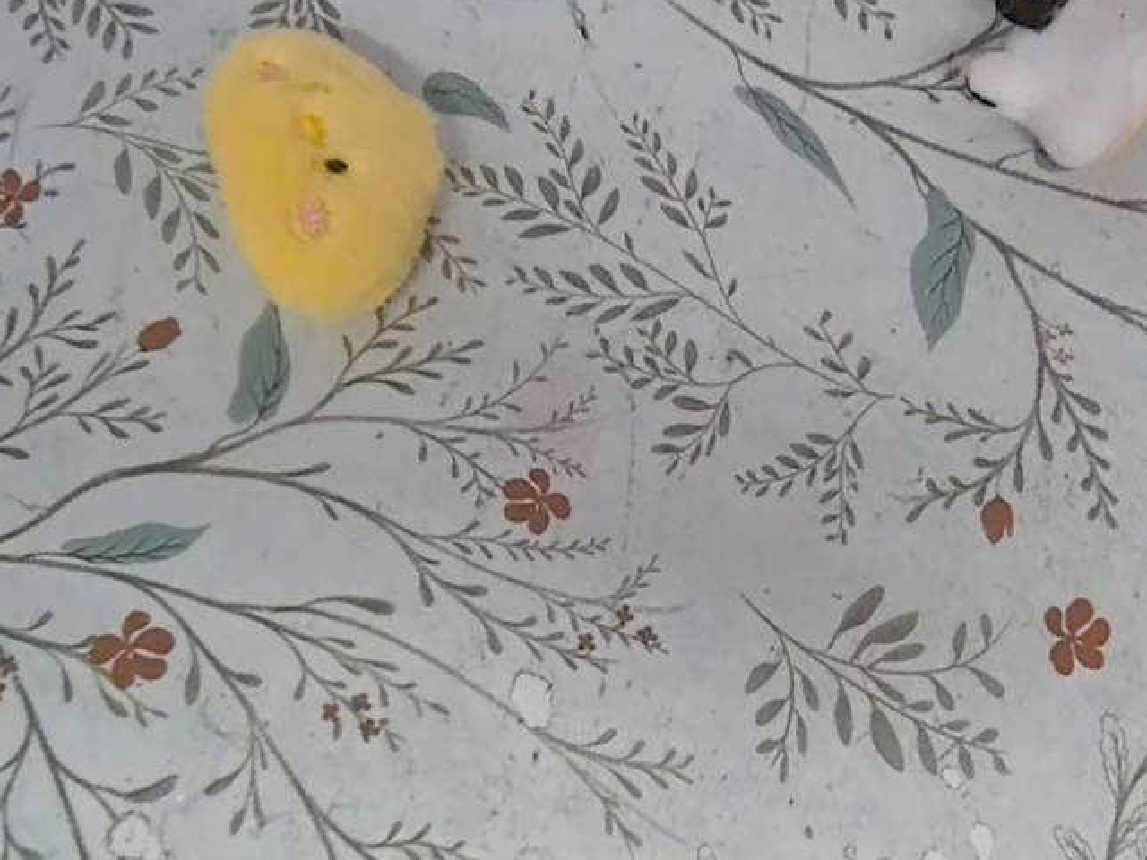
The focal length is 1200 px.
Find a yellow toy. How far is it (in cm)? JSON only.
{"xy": [321, 138], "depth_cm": 25.5}
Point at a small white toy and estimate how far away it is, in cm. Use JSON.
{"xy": [1099, 56], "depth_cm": 28.2}
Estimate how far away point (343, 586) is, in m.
0.261
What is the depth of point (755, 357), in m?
0.282
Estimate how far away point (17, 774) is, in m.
0.245
